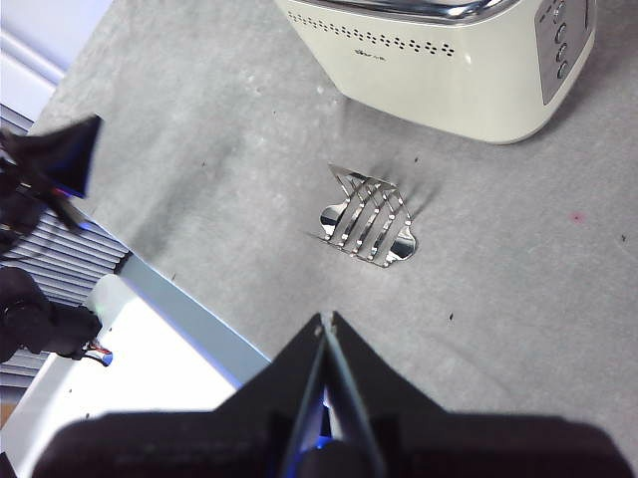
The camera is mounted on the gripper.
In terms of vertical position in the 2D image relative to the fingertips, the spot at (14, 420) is further down.
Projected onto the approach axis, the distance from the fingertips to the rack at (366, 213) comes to 0.34 meters.
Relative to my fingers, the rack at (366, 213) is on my right.
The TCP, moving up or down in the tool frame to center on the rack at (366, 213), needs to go 0.07 meters down.
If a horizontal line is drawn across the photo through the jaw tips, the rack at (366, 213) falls above it.
